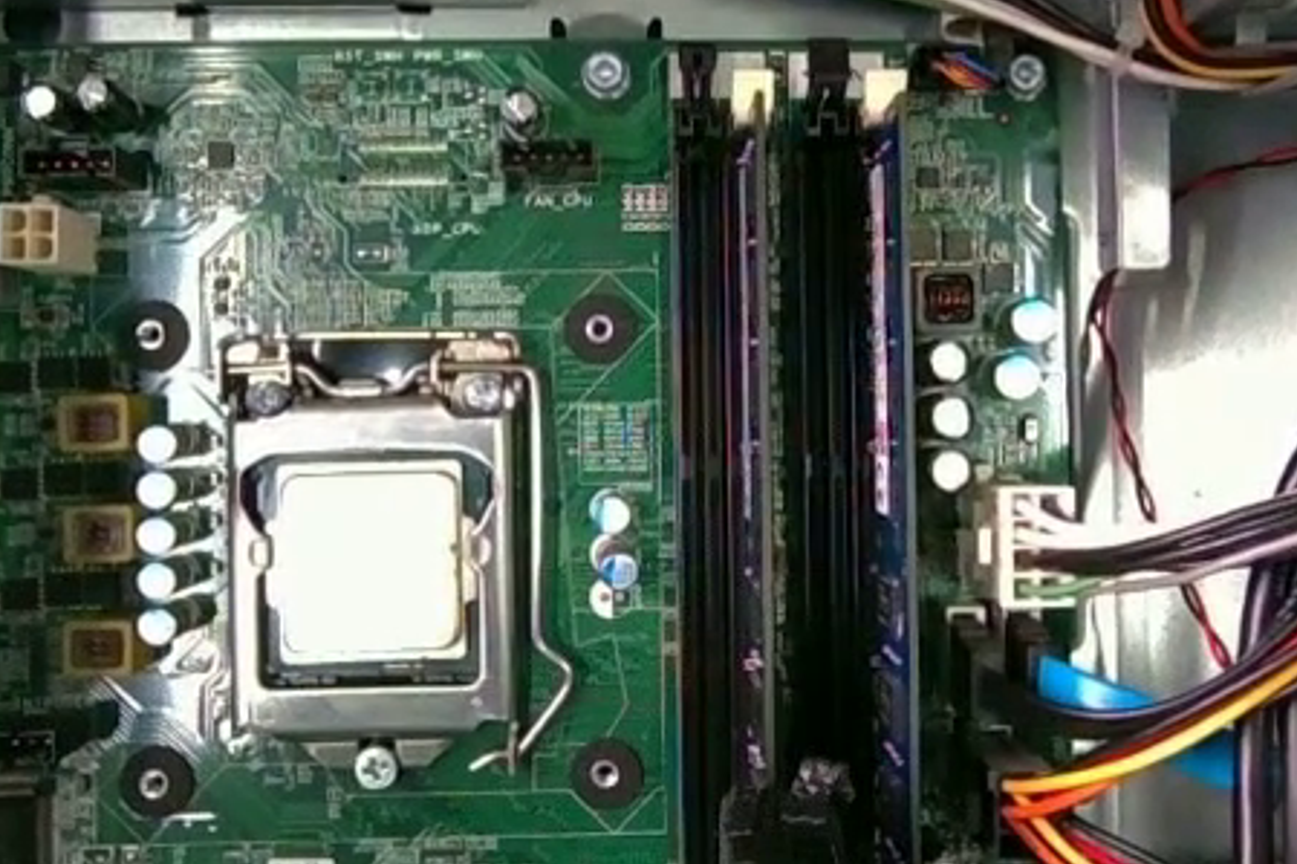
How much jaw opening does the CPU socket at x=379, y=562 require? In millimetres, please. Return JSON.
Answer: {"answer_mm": 48}
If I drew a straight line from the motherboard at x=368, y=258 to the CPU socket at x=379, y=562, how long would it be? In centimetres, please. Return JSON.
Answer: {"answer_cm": 5.1}
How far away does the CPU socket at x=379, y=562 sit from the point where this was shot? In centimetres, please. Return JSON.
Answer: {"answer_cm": 18.7}
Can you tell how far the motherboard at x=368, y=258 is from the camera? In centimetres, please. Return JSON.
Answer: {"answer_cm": 19.3}
